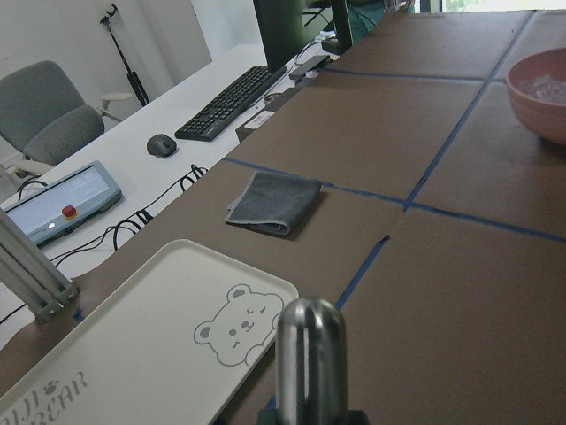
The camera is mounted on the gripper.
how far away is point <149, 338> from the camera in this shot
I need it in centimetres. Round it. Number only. 55
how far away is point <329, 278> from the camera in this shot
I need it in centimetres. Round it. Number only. 55
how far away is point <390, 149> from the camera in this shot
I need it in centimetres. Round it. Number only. 73
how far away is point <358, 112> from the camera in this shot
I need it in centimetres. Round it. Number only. 85
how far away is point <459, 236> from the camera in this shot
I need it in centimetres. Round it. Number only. 55
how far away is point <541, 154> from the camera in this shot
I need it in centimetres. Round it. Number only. 63
